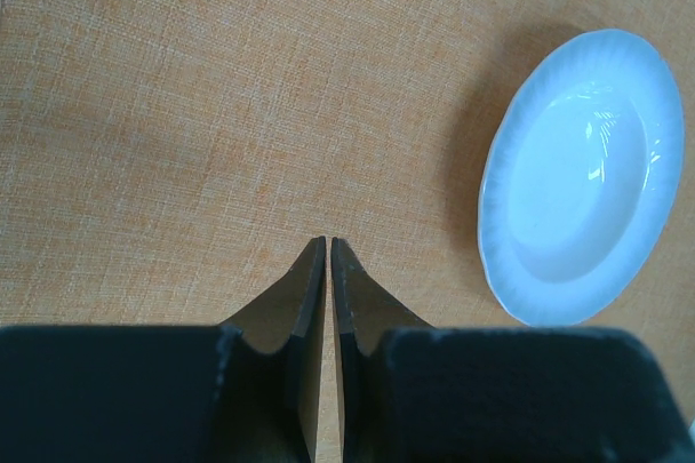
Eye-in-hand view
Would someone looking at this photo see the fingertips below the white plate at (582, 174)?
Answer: Yes.
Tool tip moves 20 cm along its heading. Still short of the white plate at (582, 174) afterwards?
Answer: no
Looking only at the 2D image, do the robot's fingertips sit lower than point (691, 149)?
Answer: Yes.
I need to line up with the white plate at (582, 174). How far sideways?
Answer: 19.0 cm to the right or so.
